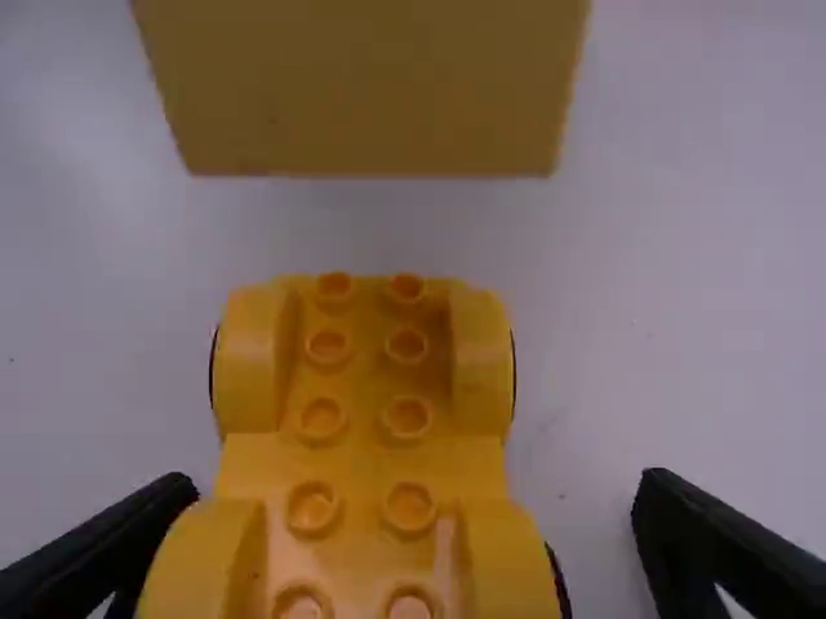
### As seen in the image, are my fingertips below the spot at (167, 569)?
No.

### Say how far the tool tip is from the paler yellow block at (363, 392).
Roughly 0.9 in.

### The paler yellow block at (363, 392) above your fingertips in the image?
Yes.

